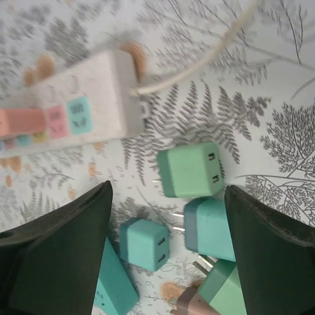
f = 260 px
- How far off is the pink plug located at column 16, row 121 from whoever took this picture, in mm?
- approx. 269 mm
- How close are the fingertips to the strip located at column 71, row 108, distance-wise, in mm?
- approx. 166 mm
- Sideways move to line up with the pink plug located at column 16, row 121, please. Answer in mm.
- 161 mm left
